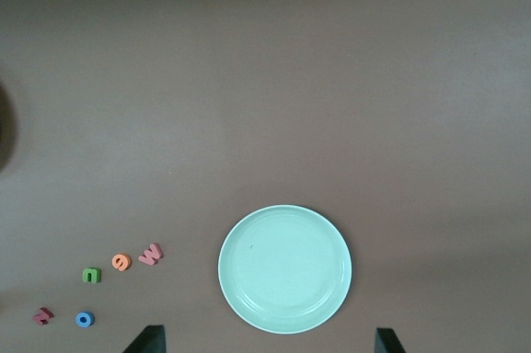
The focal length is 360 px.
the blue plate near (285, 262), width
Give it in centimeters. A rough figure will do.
20 centimeters
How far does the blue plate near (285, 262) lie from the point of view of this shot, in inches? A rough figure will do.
22 inches
